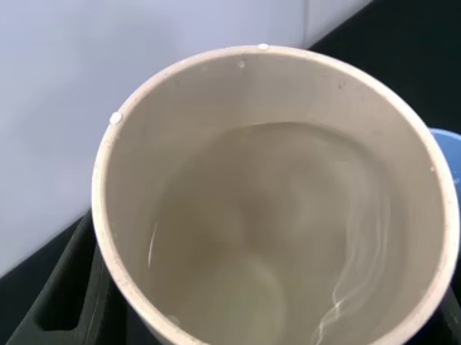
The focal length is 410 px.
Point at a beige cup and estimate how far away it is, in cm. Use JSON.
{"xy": [238, 87], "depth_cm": 10.5}
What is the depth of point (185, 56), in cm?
31.2
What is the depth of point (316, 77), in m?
0.10
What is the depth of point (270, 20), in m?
0.34
